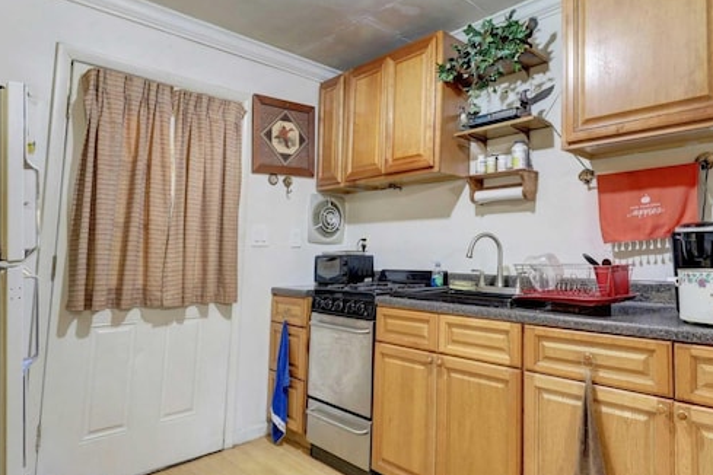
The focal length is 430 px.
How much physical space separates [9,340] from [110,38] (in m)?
1.71

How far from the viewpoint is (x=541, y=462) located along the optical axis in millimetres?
1496

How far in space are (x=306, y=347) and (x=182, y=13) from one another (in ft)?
6.76

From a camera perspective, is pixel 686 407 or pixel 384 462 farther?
pixel 384 462

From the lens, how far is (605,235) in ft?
6.32

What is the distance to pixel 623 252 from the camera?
1914mm

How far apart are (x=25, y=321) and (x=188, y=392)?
90 cm

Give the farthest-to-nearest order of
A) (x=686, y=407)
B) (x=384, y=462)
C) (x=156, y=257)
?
(x=156, y=257), (x=384, y=462), (x=686, y=407)

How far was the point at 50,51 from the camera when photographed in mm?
2220

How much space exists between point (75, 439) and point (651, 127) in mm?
2956

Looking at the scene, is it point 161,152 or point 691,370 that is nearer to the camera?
point 691,370

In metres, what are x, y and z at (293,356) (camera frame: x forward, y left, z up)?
(2.67, 0.38, -0.74)

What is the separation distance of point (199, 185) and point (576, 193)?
6.74 feet

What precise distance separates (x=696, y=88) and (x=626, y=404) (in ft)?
3.71

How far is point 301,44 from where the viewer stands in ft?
9.40

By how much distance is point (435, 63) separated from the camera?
94.1 inches

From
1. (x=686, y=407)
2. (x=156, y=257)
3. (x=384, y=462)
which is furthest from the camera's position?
(x=156, y=257)

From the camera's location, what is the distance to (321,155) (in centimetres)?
315

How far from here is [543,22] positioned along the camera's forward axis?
2.24 meters

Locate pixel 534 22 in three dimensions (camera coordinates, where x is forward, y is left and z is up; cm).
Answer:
(219, -92, 111)

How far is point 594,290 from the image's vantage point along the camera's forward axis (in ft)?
5.41

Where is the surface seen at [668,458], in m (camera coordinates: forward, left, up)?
(1.22, -0.93, -0.66)

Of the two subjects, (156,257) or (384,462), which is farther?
(156,257)
